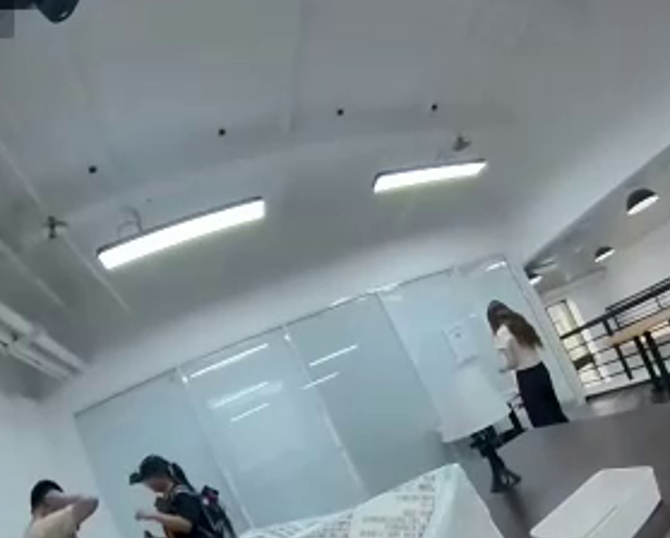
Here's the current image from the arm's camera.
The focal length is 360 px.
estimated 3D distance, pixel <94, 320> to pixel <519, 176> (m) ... 4.93
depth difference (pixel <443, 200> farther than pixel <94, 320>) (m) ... 1.43
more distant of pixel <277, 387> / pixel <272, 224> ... pixel <272, 224>
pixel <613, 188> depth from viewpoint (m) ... 3.15
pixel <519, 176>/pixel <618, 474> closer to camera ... pixel <618, 474>
